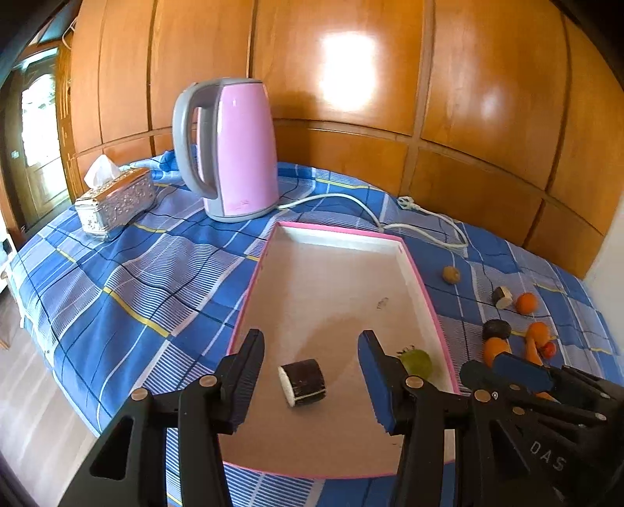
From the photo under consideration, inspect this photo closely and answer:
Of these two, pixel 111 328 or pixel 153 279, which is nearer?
pixel 111 328

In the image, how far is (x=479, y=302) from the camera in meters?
0.288

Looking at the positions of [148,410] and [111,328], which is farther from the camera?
[111,328]

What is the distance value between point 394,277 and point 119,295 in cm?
36.3

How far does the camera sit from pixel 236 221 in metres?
0.385

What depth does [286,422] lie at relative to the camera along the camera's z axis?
0.158 m

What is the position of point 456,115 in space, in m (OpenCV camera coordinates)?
(0.306, -0.327, 0.349)

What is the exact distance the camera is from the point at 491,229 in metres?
0.468

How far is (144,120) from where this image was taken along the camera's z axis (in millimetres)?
519

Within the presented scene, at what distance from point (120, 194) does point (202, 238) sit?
227 millimetres

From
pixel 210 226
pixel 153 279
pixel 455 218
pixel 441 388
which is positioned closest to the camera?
pixel 441 388

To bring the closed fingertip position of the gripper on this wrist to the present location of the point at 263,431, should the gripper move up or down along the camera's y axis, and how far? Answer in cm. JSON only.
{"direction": "down", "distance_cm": 8.6}

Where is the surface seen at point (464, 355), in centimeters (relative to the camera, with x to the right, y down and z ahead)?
(17.4, 9.4, 21.7)

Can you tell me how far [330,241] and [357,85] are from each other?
0.351 metres

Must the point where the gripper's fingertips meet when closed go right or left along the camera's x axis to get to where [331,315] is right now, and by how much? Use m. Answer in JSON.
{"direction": "right", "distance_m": 0.023}

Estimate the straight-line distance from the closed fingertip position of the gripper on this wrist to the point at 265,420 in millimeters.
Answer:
90

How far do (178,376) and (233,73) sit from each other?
61.9cm

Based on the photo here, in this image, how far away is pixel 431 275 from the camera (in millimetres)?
321

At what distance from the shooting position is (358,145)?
46.4cm

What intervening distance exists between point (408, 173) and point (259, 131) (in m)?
0.333

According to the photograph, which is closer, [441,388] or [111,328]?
[441,388]

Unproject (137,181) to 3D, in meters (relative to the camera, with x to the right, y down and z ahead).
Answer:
(-0.360, -0.190, 0.379)

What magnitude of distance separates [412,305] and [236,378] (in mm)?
241

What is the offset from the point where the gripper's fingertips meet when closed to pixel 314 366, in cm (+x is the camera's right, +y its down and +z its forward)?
(0.3, 3.3, 3.4)

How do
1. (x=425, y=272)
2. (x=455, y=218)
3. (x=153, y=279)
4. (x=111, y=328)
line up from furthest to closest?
(x=455, y=218) > (x=425, y=272) > (x=153, y=279) > (x=111, y=328)

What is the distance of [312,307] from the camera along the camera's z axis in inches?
9.97

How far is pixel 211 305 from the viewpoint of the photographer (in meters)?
0.247
